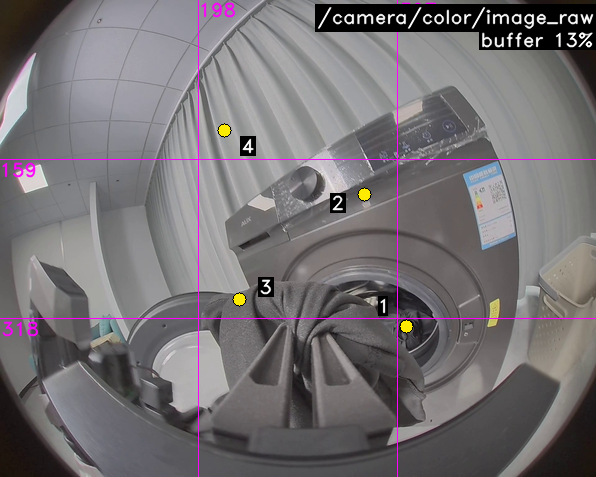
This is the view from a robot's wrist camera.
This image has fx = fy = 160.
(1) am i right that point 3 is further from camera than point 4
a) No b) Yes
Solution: a
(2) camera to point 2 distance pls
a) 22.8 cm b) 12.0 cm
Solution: a
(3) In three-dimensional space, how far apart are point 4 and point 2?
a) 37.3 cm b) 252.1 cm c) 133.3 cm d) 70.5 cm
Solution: c
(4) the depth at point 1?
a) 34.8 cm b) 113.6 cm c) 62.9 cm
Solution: a
